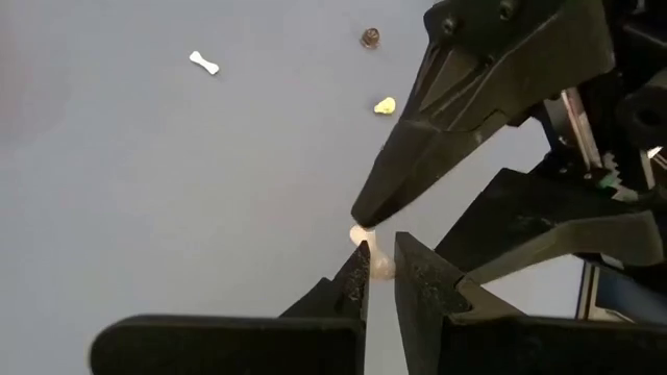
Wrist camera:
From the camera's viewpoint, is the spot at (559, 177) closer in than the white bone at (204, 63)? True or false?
True.
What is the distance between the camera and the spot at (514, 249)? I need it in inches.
4.5 in.
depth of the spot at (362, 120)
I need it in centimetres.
33.8 cm.
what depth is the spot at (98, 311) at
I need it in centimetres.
20.6 cm.
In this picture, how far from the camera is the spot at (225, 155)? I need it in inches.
10.7 in.
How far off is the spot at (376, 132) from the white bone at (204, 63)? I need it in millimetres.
171 mm.
